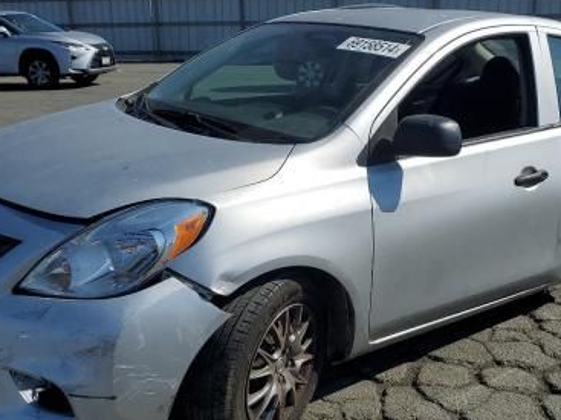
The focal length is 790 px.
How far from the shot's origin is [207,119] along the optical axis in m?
3.47

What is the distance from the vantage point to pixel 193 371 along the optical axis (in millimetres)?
2668

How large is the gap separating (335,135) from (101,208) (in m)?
0.96

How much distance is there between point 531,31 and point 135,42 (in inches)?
928

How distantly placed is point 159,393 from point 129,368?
0.50ft

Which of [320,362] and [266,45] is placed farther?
[266,45]

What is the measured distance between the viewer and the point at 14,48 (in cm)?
1618

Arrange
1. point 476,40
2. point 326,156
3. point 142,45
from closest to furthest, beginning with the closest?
point 326,156, point 476,40, point 142,45

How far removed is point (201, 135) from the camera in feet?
10.7

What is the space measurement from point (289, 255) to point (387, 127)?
0.77 m

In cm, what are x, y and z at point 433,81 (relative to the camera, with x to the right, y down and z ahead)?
(69, -58, 352)

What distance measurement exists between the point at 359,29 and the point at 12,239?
1.95 m

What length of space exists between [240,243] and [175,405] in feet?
1.99

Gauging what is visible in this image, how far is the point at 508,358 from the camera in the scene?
149 inches

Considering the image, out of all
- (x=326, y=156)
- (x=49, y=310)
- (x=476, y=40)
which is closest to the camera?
(x=49, y=310)

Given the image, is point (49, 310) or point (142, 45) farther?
point (142, 45)

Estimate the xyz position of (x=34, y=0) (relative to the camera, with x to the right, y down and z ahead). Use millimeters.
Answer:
(-8097, -6907, 26339)

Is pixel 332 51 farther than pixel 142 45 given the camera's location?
No

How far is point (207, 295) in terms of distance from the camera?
2.59 m

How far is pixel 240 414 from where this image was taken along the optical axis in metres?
2.78

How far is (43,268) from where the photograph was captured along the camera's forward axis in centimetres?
257

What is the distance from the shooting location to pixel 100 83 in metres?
17.7

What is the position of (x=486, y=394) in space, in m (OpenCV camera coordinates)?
(0.91, 0.82, 3.43)
